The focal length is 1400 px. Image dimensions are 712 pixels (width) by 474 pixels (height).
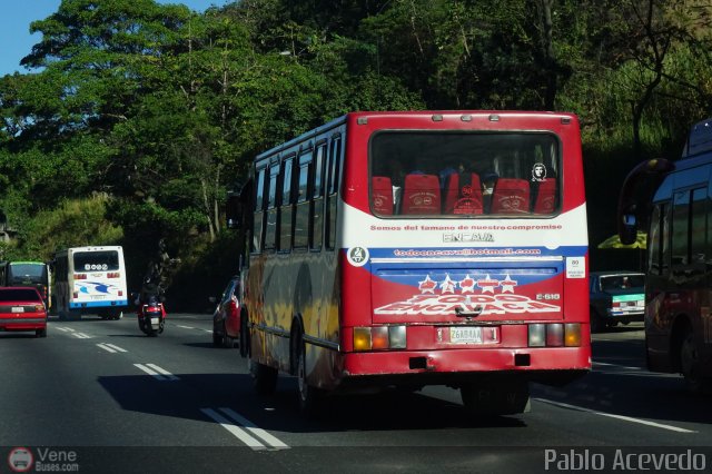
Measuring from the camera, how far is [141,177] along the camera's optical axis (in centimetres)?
7044

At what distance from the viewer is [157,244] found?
239 feet

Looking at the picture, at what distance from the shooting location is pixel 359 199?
12938 mm

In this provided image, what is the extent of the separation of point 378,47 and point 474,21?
12.2 m

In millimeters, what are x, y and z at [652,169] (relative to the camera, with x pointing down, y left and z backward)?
(-806, -3551, -16828)

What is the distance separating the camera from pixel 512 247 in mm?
13094

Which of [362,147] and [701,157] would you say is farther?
[701,157]

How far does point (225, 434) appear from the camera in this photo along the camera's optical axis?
515 inches

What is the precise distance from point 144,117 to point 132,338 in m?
35.4

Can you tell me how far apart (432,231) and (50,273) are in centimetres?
6604

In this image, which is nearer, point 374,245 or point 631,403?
point 374,245

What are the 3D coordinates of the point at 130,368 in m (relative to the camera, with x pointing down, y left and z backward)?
(2.17, 3.71, -23.12)

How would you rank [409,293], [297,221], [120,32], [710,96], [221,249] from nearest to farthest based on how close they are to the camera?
[409,293], [297,221], [710,96], [221,249], [120,32]

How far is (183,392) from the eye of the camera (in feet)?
59.5

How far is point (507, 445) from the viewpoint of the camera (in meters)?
11.9

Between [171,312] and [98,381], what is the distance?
48088 mm

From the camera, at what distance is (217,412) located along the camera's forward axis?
1532 cm

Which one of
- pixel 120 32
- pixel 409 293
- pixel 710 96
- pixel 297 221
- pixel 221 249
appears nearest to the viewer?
pixel 409 293

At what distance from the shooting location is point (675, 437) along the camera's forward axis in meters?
12.3

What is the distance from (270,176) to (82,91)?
59409 mm

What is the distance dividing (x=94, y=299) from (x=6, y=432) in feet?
156

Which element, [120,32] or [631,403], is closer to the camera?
[631,403]

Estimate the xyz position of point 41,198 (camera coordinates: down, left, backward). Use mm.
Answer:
(-2119, 17352, -77562)
